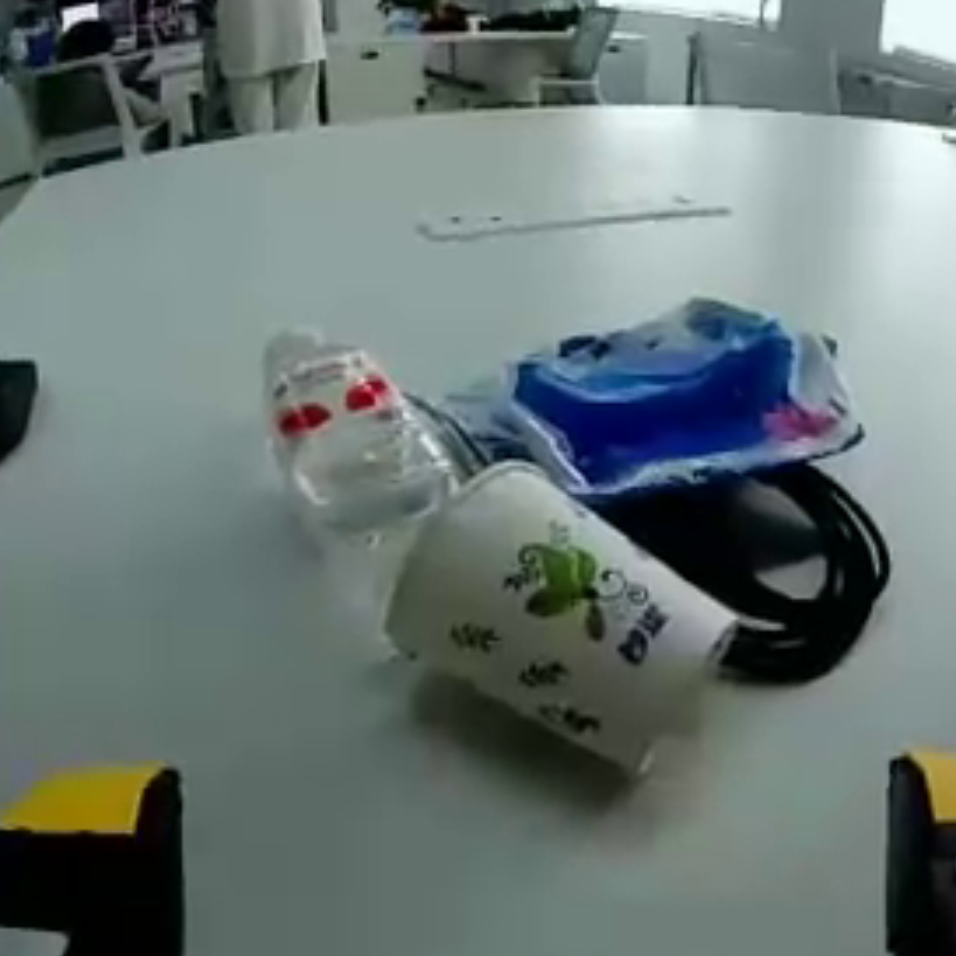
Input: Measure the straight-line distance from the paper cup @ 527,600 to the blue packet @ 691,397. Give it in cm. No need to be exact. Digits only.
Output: 14
